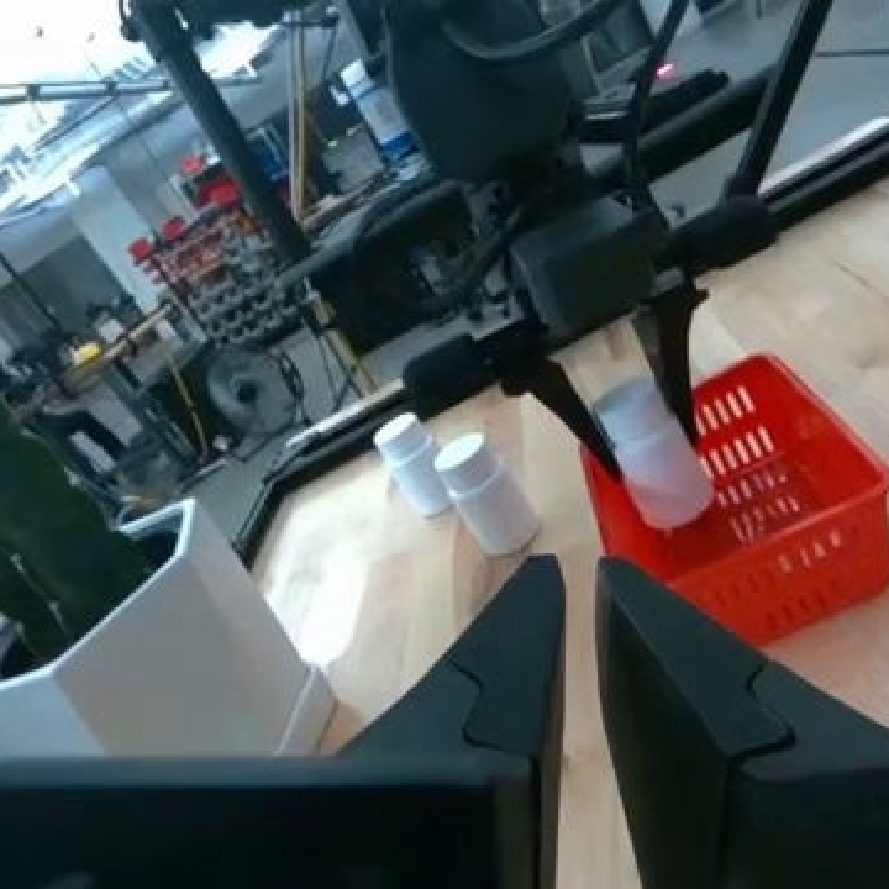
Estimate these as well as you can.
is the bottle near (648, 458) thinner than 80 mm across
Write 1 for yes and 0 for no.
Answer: 1
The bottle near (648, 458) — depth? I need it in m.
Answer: Roughly 0.400 m from the viewpoint.
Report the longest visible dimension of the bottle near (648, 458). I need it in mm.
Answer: I make the bottle near (648, 458) about 78 mm.
